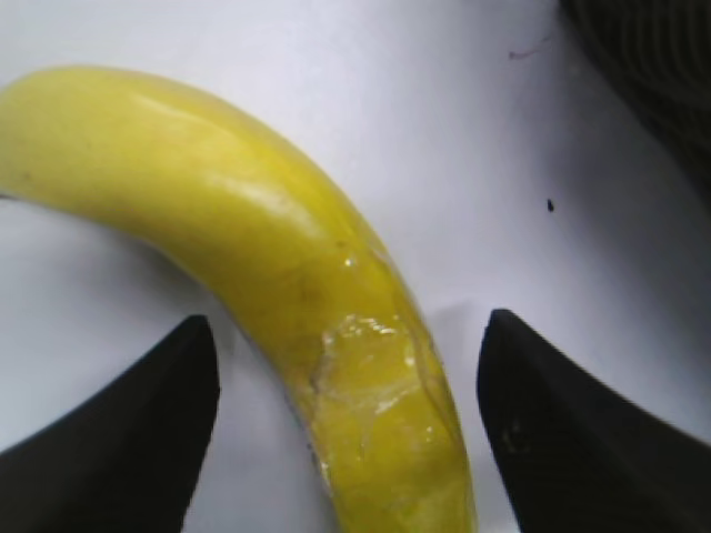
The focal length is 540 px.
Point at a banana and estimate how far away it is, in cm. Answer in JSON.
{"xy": [267, 257], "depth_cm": 10.0}
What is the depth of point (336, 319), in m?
0.103
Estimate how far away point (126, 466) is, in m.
0.076
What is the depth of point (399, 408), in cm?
10.8
